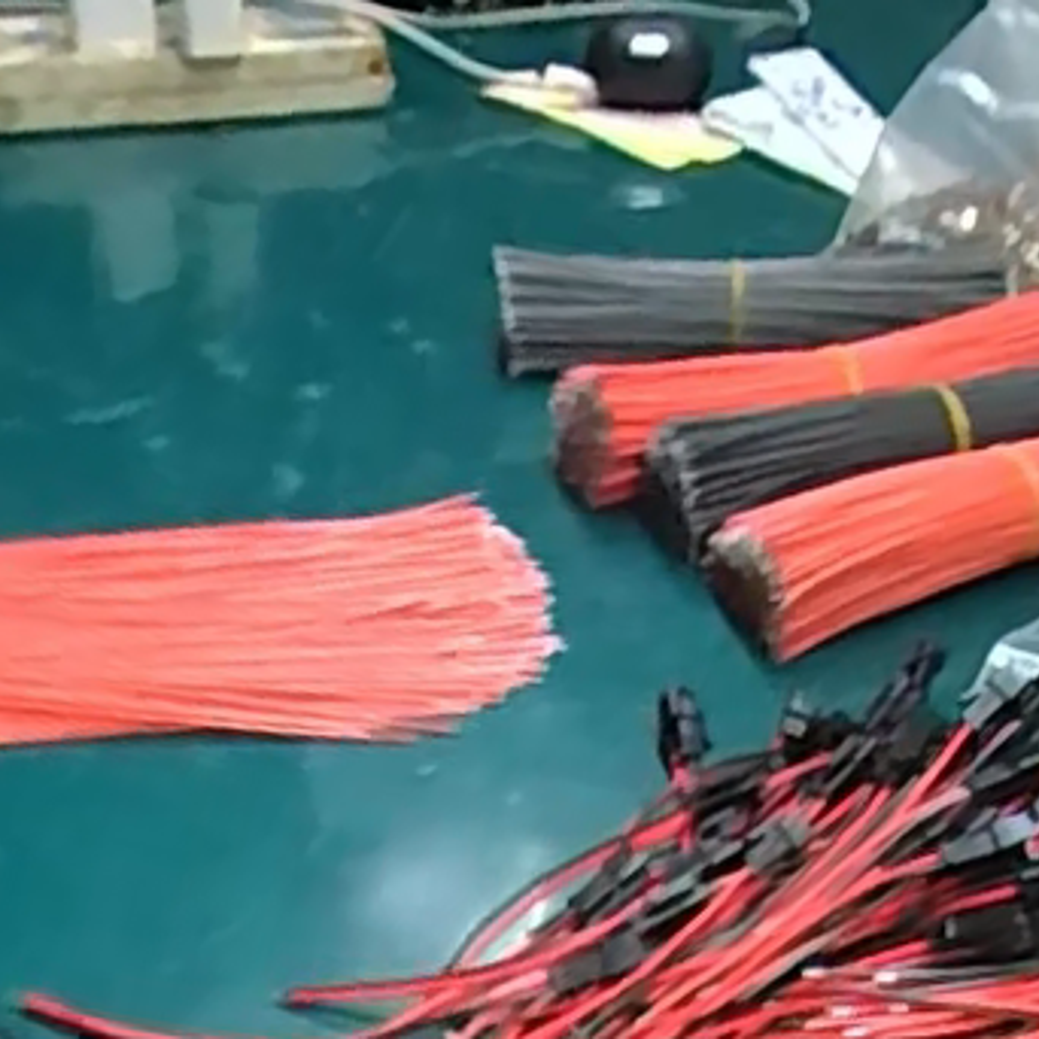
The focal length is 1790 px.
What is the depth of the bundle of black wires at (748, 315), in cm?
62.6
